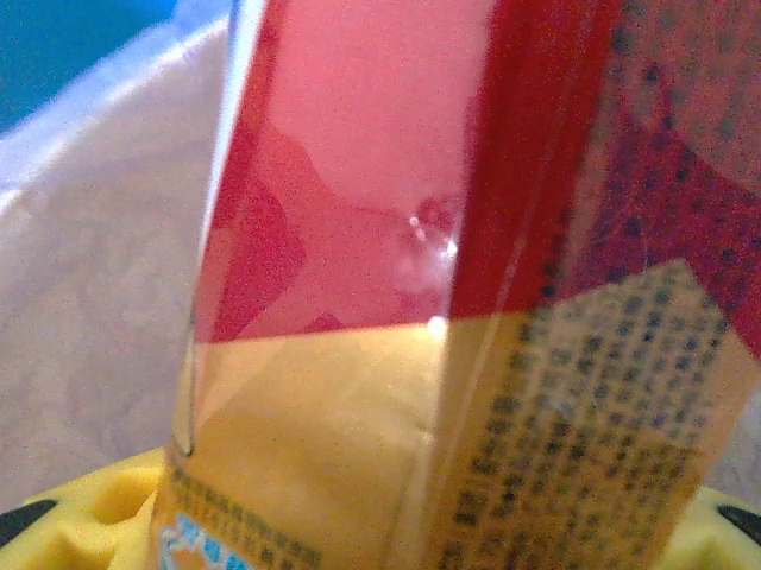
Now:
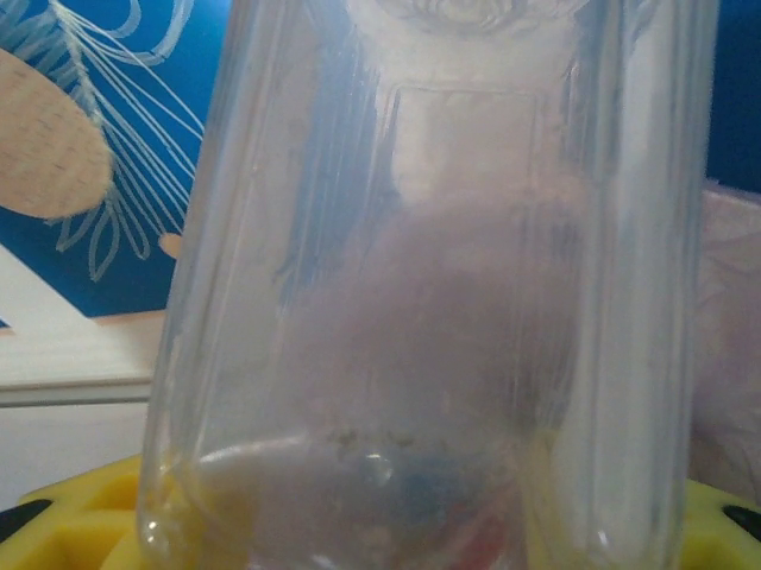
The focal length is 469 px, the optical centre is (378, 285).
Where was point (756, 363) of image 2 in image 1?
out of view
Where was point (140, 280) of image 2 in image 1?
out of view
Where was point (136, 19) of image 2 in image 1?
out of view
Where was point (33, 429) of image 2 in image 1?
out of view
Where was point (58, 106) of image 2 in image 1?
out of view
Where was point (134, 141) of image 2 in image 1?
out of view
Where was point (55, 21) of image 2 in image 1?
out of view
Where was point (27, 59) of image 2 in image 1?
out of view
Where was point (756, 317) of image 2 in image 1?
out of view
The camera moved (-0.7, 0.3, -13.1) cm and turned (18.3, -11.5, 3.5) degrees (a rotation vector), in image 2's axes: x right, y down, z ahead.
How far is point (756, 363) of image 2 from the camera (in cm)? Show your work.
Match in image 1: out of view, so can't triangulate
Depth by eye ≈ 23.3 cm
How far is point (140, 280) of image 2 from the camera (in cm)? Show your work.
Match in image 1: out of view, so can't triangulate
Depth by eye ≈ 49.1 cm
